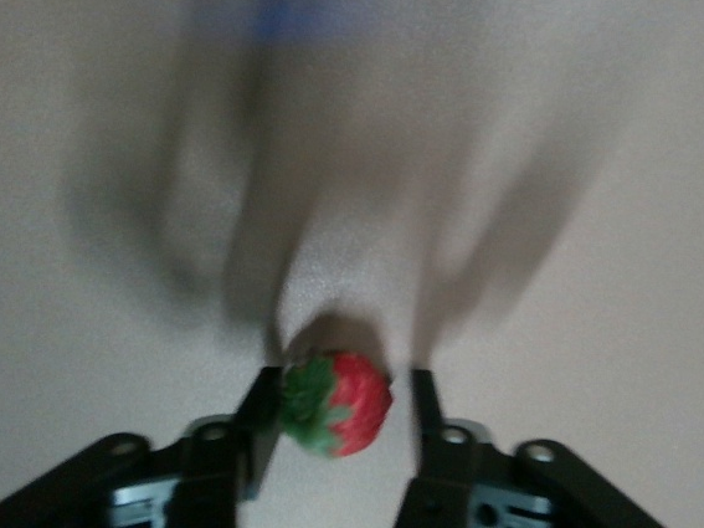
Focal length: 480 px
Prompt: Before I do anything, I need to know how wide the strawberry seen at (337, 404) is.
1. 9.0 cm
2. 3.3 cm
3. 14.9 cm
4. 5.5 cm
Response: 2

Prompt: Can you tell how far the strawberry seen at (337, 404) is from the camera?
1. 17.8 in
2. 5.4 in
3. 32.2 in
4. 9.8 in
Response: 2

